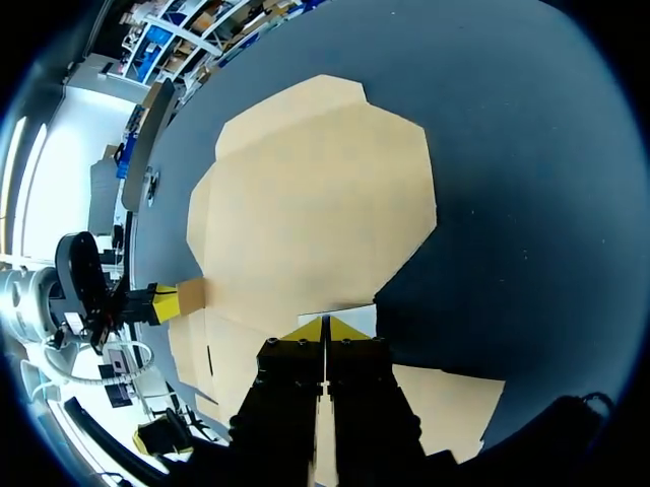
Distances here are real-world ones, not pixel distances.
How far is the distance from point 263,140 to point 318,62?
10.4 centimetres

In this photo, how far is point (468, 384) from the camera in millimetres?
82

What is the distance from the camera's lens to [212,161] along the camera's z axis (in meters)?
0.230

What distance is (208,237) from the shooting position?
211mm

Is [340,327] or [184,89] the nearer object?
[340,327]

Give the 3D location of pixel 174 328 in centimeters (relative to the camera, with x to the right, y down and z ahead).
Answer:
(-21.6, 11.9, 22.8)

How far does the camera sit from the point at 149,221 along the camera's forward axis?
0.384 m

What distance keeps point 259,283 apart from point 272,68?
0.259 metres

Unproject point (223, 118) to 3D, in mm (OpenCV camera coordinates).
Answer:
(-144, -176, 236)

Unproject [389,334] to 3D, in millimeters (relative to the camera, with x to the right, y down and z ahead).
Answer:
(36, 52, 113)

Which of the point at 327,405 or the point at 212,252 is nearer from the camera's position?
the point at 327,405

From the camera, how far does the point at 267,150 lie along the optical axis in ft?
0.575

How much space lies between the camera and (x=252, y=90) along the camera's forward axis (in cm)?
21.1

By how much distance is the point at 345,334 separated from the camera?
0.290 feet

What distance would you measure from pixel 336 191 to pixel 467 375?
143 millimetres

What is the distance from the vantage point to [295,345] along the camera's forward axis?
0.258 feet

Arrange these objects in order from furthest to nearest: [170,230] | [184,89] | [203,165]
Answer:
1. [184,89]
2. [170,230]
3. [203,165]

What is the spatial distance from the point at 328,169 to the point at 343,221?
0.039 metres

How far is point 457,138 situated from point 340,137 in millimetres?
80

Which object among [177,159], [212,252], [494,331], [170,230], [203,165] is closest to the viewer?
[494,331]

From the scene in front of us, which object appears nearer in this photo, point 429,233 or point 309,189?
point 429,233

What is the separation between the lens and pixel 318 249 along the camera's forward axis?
14.0cm

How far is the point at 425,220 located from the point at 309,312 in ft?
0.309
